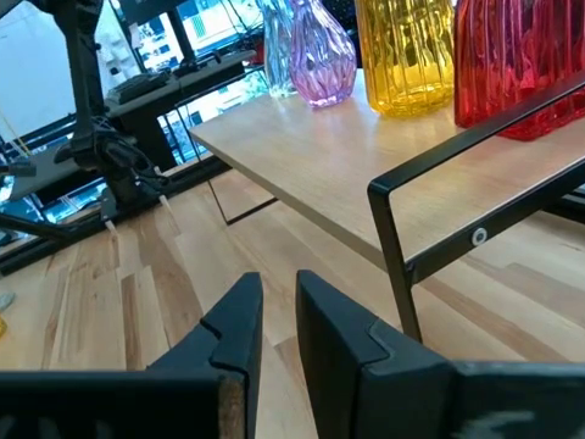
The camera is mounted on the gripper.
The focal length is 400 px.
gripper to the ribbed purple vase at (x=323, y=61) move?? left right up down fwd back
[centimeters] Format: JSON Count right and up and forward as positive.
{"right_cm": 6.3, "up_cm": 6.5, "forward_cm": 28.3}
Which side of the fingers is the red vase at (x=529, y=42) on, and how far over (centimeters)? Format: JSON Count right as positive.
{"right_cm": 12.8}
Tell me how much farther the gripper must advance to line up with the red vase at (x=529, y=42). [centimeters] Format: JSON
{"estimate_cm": 11.0}
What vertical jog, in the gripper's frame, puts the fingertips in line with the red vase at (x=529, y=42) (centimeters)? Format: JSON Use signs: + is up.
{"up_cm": 7.0}
